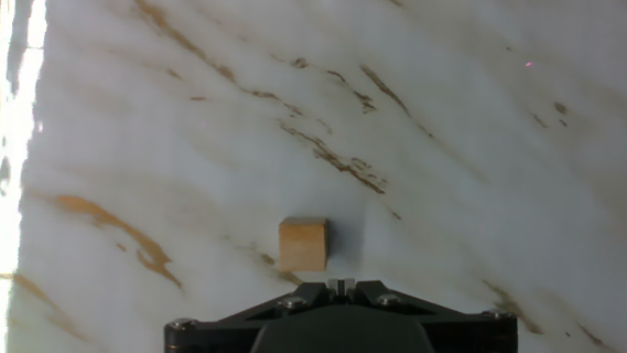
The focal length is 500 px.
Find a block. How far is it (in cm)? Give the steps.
Position in the image: (301, 231)
Endpoints: (303, 217), (303, 270)
Size in pixels = 270 - 217 = 53 px
Actual size ~ 3.4 cm
Depth = focal length * actual size / size in pixels = 500 * 3.4 / 53 = 32.1 cm
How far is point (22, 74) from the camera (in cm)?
34.9
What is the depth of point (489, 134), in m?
0.342
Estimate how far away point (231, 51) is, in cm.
34.5
